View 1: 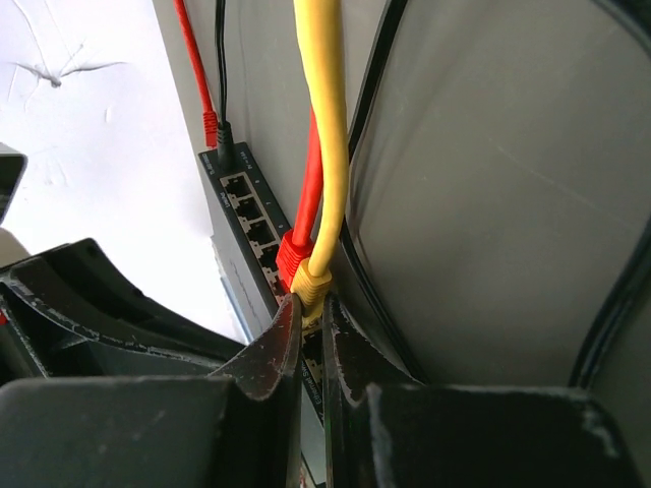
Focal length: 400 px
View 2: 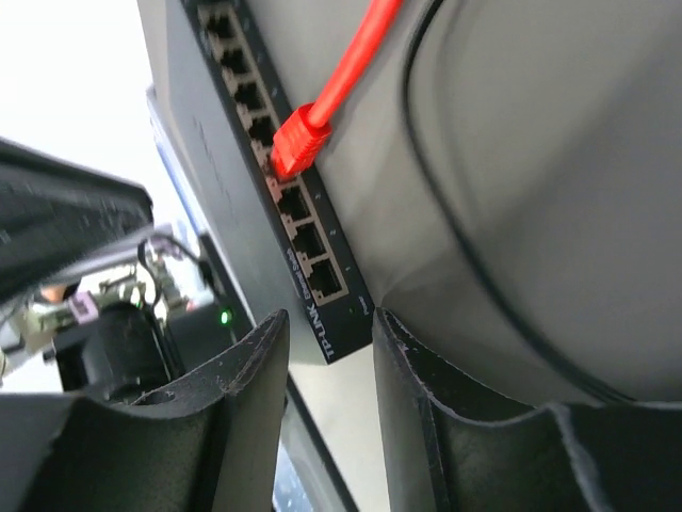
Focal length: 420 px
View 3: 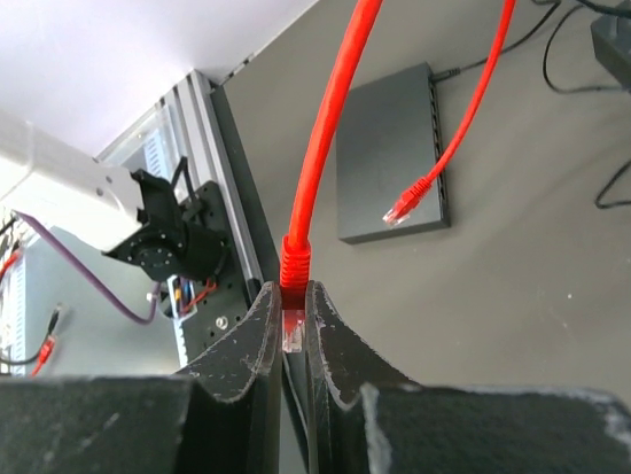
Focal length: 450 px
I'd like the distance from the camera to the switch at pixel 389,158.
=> 416 mm
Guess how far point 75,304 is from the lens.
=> 678 mm
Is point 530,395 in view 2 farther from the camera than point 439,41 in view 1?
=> yes
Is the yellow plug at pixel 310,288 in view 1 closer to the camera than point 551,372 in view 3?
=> yes
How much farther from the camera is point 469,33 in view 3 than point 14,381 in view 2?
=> 94 mm
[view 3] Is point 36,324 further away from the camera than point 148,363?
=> yes
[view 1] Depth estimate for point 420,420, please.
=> 32 mm
